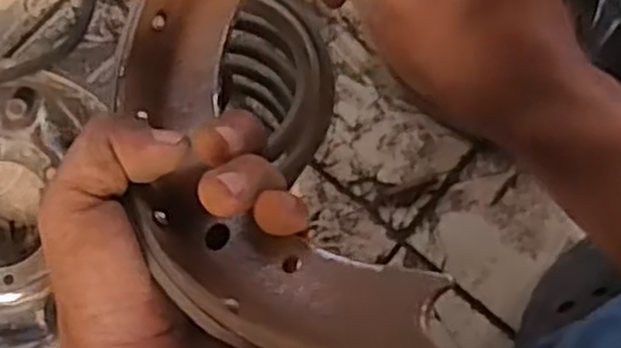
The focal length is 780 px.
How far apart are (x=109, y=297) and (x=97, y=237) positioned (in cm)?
1.9

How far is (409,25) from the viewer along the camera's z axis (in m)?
0.266

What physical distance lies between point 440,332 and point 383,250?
9.2 centimetres

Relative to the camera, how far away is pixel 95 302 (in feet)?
0.789

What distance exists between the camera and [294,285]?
0.241 m

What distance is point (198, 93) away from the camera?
294mm

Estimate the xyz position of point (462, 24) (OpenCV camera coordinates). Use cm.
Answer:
(5.0, -5.0, 26.2)

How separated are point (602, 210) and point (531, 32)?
66 mm

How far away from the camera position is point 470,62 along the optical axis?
0.265m

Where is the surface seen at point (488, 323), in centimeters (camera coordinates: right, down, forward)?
(16.3, 13.9, 74.2)

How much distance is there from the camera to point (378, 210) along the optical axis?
2.461ft

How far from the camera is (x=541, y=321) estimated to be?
2.307ft

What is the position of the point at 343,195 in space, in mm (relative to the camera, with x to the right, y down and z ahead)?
(30, 21, 752)

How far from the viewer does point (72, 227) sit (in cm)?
24.1

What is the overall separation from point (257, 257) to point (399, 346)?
0.057 m

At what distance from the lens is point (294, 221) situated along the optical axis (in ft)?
0.812

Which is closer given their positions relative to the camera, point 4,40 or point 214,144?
point 214,144

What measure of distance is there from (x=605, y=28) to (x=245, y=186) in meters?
0.592

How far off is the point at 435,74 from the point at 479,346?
517 mm
